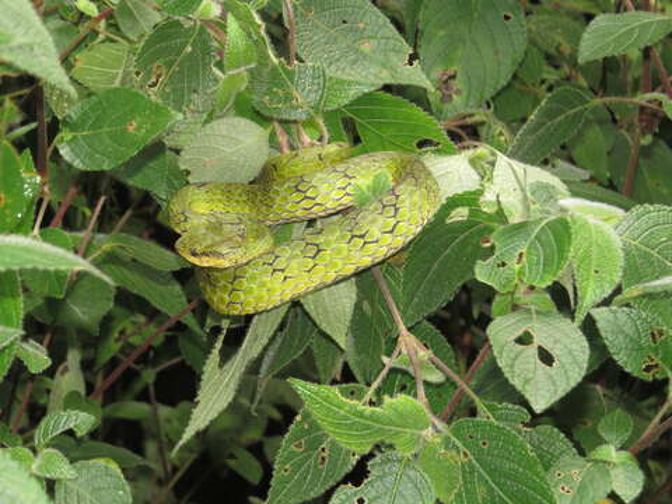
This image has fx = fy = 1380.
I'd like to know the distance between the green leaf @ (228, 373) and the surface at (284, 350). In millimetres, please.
84 mm

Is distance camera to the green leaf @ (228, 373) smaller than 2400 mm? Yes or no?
Yes

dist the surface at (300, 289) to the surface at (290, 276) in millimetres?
13 mm

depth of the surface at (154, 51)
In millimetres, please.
1012 mm

